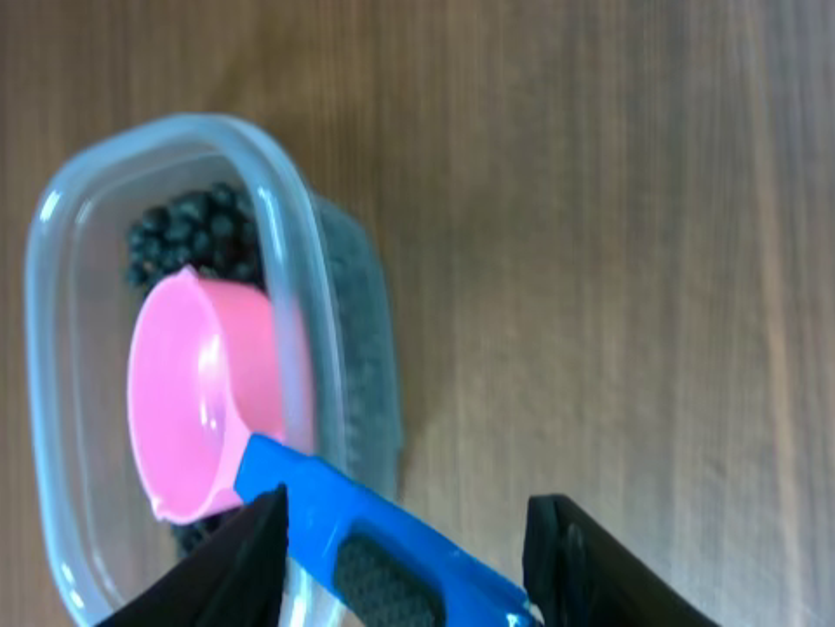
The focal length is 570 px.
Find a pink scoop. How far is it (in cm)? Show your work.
Location: (202, 364)
Opposite edges: (188, 268), (217, 510)
Size in the image = √((217 − 188)² + (510 − 268)²) = 244 px
Real size ≈ 7.3 cm
Depth = focal length × real size / size in the image = 570 × 7.3 / 244 = 17.1 cm
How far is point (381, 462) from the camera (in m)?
0.193
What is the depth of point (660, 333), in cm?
16.5
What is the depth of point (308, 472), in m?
0.122
